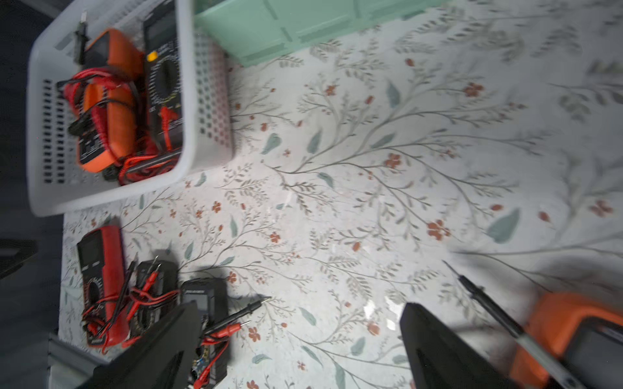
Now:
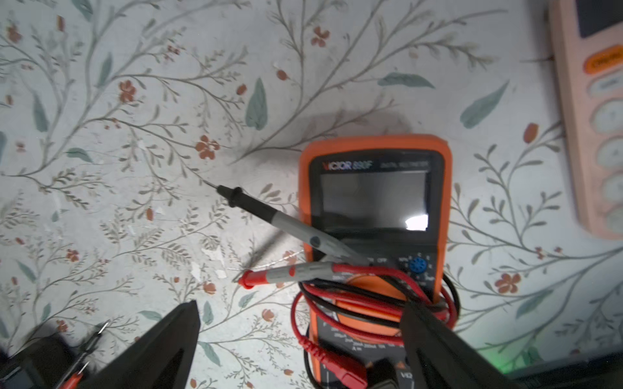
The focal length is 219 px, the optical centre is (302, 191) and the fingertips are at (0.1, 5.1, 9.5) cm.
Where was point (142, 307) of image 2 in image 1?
[303, 305]
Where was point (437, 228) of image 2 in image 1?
out of view
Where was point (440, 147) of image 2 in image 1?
out of view
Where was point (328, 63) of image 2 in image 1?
[599, 230]
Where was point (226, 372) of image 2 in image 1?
out of view
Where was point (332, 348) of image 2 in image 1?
out of view
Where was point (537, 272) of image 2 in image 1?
out of view
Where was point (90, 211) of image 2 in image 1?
[309, 218]
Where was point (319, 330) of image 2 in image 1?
out of view
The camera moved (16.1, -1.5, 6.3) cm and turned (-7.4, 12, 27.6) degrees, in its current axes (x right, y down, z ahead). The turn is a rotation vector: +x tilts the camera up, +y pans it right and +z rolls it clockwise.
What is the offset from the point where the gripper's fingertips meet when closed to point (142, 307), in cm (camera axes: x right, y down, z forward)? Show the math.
Same point in image 1: (303, 305)
Lens distortion: small
Corrected for the turn = (303, 305) rotated by (7.4, -12, -27.6) degrees = (303, 270)
Parallax in x = 303 - 142 = 161 px
Pixels from centre = 303 - 302 = 1 px
Depth = (focal length * move right - pixels from centre * move ahead) / parallax = (219 * 16.1 - 1 * 6.3) / 161 = (3525.9 - 6.3) / 161 = 3519.6 / 161 = 21.9 cm
Right of the camera: about -16.0 cm
Down from the camera: about 11.0 cm
From the fingertips = (right, down, depth) - fingertips = (-16.0, 11.0, 21.9) - (0.1, 5.1, 9.5) = (-16.1, 5.9, 12.4) cm
Between the fingers? no
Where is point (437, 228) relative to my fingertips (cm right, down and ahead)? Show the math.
Same point in image 1: out of view, so can't triangulate
Depth by eye: about 12.0 cm
Right of the camera: about 7.5 cm
Down from the camera: about 1.9 cm
From the fingertips = (right, down, depth) - fingertips = (7.5, 1.9, 12.0) - (0.1, 5.1, 9.5) = (7.4, -3.2, 2.5) cm
Between the fingers? no
